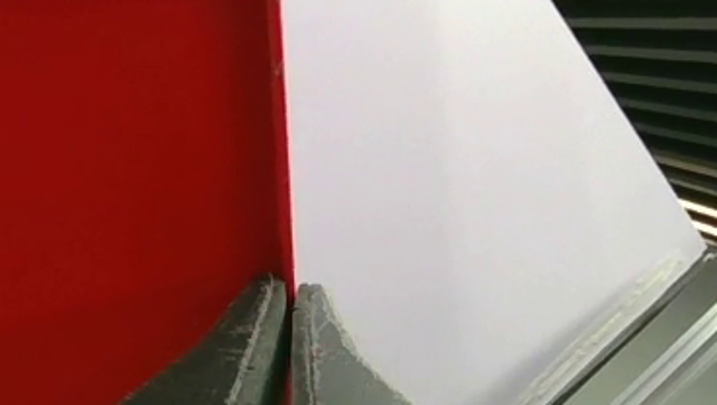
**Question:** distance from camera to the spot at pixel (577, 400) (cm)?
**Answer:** 94.9 cm

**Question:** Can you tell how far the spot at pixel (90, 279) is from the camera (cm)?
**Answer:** 14.6 cm

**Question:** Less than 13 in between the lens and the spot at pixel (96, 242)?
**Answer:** yes

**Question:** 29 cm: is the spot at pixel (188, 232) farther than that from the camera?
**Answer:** no

